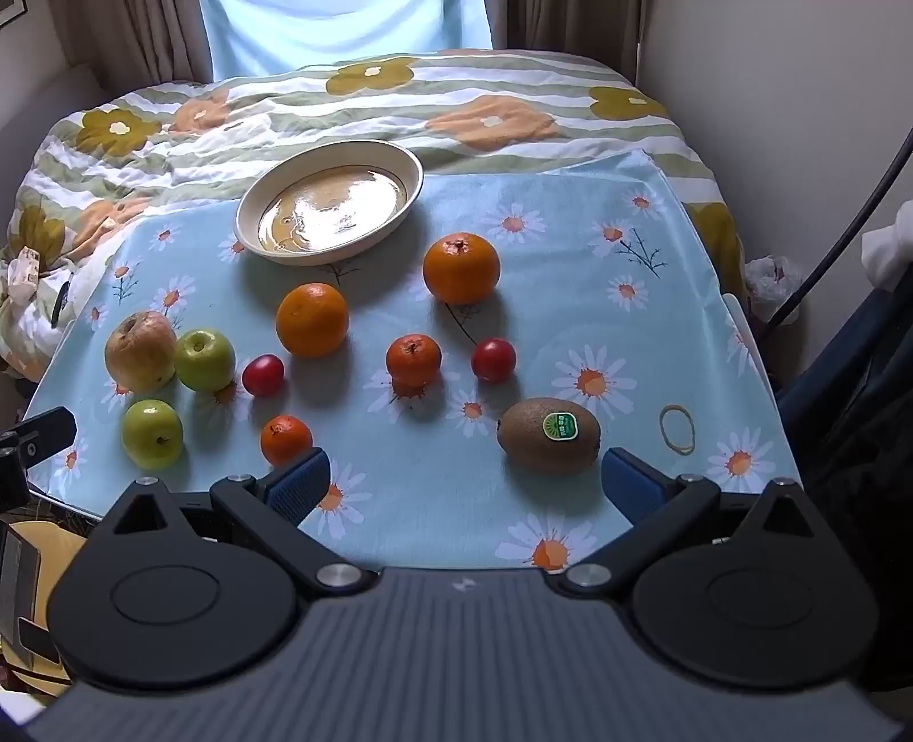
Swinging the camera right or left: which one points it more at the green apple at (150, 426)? left
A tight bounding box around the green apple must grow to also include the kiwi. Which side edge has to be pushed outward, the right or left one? right
